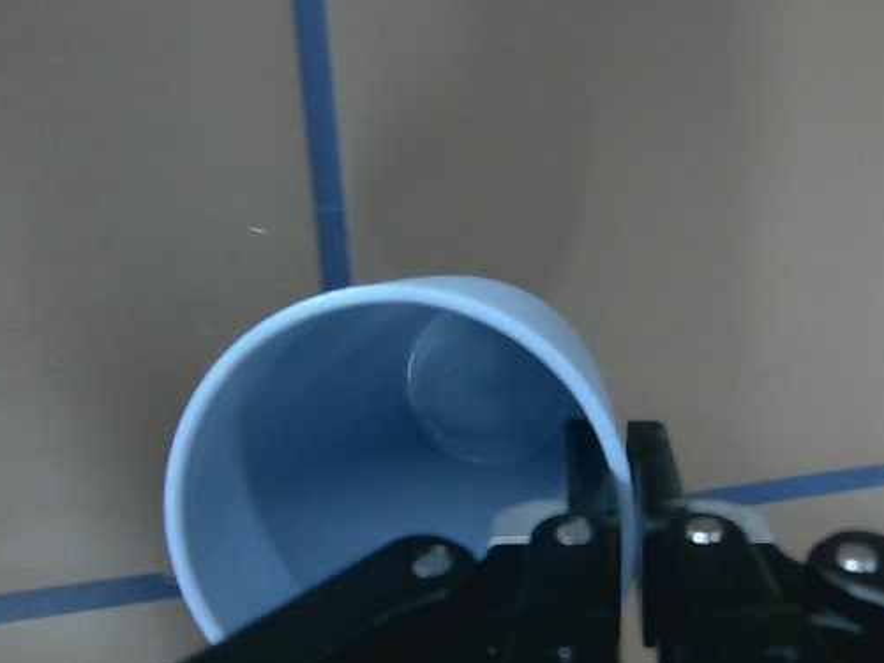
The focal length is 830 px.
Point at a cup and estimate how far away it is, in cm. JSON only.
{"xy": [376, 415], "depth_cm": 22.3}
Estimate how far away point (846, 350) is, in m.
0.309
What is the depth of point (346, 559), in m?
0.180
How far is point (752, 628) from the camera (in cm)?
8.6
